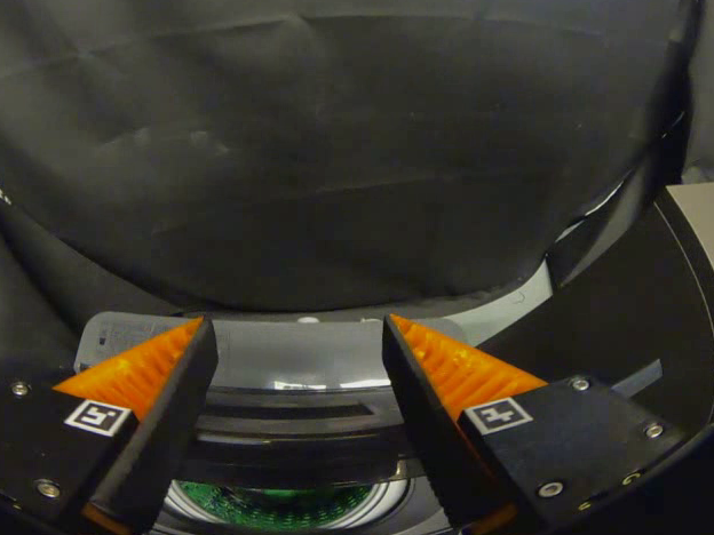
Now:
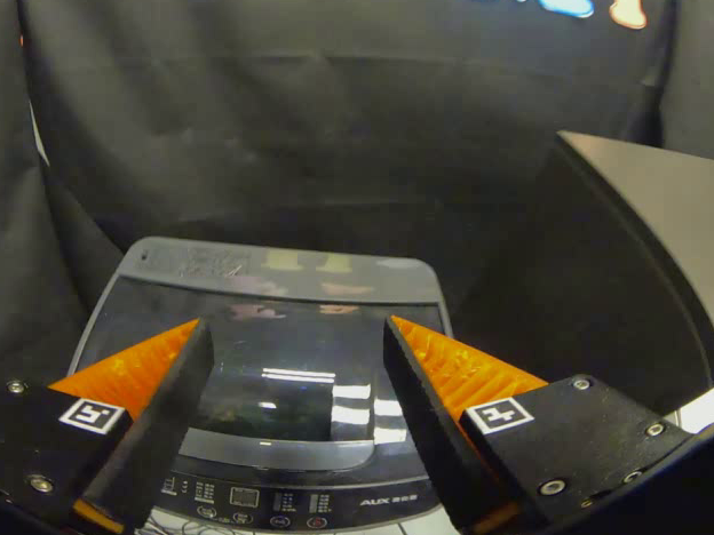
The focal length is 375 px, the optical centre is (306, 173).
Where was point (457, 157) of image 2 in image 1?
[473, 131]
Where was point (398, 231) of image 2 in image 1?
[406, 215]
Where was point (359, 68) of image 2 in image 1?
[351, 31]
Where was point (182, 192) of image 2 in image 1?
[150, 200]
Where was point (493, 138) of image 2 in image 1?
[516, 109]
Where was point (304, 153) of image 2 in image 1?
[290, 140]
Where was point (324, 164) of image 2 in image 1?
[315, 150]
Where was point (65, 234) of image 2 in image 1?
[33, 263]
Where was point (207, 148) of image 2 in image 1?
[169, 147]
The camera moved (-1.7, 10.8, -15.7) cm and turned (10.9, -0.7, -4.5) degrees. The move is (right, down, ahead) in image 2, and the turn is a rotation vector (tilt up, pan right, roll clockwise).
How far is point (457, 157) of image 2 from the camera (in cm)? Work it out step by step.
Same point in image 1: (473, 131)
Lens distortion: too large to triangulate
Depth: about 85.0 cm
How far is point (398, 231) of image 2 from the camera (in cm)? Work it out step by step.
Same point in image 1: (406, 215)
Lens distortion: too large to triangulate
Depth: about 94.5 cm
